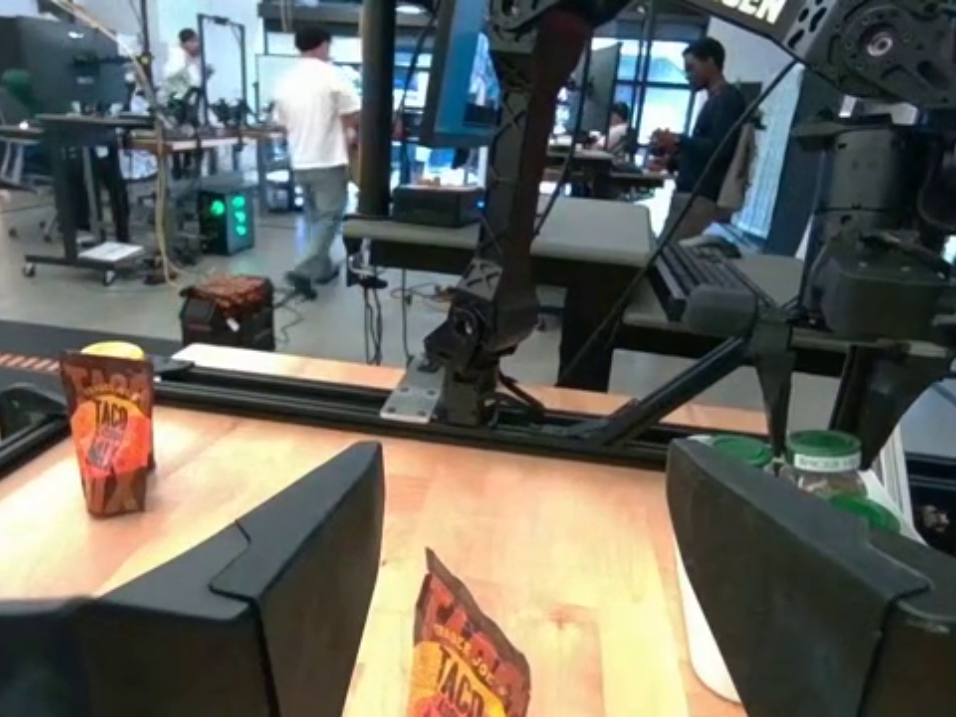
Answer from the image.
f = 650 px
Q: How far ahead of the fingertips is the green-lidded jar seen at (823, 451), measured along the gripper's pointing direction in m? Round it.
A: About 0.25 m.
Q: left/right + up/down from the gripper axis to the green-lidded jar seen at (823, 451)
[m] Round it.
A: Right by 0.21 m and down by 0.13 m.
